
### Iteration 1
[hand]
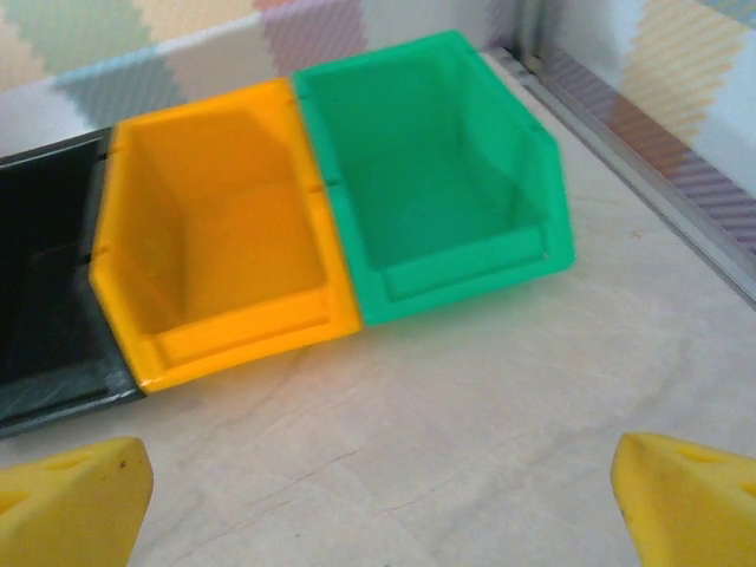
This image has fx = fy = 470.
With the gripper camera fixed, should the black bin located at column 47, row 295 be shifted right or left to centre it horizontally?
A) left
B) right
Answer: B
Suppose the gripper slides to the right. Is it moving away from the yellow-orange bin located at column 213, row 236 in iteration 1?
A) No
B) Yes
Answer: B

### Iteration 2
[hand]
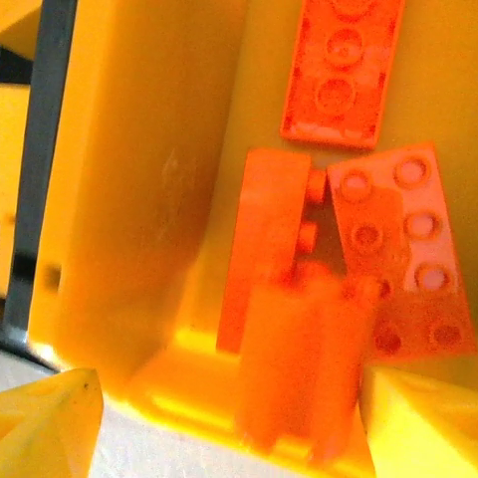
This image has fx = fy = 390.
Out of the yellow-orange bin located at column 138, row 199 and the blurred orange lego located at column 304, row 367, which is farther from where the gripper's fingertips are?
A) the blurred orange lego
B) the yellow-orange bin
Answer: B
